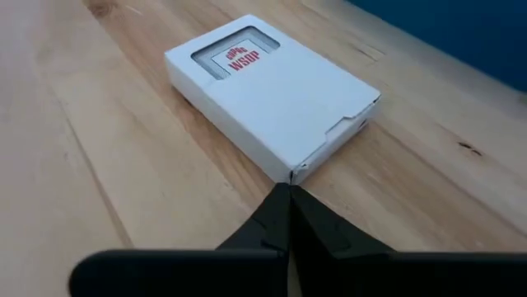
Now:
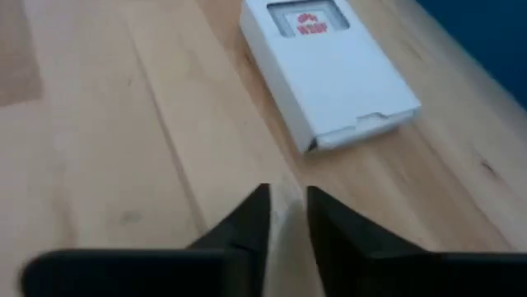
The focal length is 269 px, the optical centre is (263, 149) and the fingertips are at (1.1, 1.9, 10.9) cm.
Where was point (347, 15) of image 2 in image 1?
[272, 34]
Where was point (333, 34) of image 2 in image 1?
[267, 57]
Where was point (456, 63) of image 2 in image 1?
[404, 45]
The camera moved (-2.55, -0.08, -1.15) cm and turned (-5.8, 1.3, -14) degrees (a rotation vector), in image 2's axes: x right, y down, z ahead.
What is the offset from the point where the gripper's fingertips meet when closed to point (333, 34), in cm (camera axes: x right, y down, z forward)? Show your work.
In image 1: (267, 57)
Lens distortion: small
Without the rotation = (267, 57) rotated by (5.8, -1.3, 14) degrees = (287, 29)
Parallax in x = 287 - 333 = -46 px
Pixels from centre = 287 - 263 = 24 px
Depth = (focal length * move right - pixels from centre * move ahead) / parallax = (269 * (-2.55) - 24 * (-1.15)) / (-46) = (-685.95 - (-27.6)) / (-46) = -658.35 / (-46) = 14.3 cm
Right of the camera = (x - centre x) * depth / focal length = (333 - 263) * 14.3 / 269 = 3.7 cm
Down from the camera = (y - centre y) * depth / focal length = (34 - 149) * 14.3 / 269 = -6.1 cm
From the fingertips = (right, down, depth) - fingertips = (3.7, -6.1, 14.3) - (1.1, 1.9, 10.9) = (2.6, -8.0, 3.4) cm
Is that point where the fingertips would close? no
